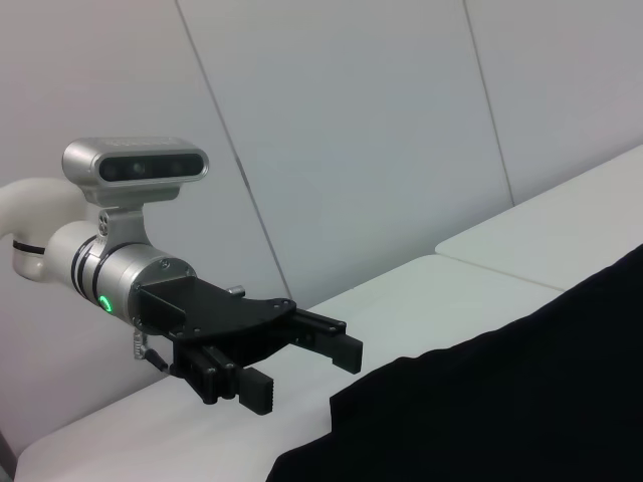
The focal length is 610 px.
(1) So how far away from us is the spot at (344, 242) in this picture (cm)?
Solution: 89.4
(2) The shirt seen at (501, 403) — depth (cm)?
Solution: 48.7
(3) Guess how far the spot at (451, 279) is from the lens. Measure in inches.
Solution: 29.8
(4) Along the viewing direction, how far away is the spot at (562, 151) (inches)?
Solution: 38.9
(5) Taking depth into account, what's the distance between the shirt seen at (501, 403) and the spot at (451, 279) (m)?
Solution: 0.283
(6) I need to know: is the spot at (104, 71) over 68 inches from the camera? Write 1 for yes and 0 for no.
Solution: 0
